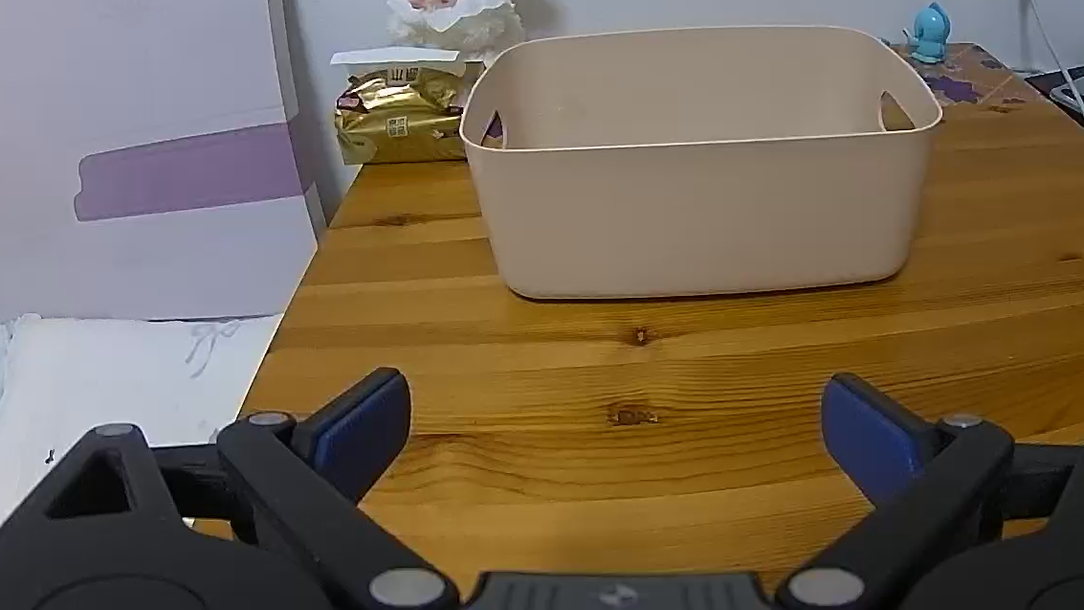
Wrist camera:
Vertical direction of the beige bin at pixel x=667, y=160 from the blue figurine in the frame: down
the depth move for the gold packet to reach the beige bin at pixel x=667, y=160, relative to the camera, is closer
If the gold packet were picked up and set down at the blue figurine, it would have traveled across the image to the right.
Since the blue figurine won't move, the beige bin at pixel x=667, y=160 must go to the right in the image to meet it.
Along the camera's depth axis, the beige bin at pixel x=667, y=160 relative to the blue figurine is closer.
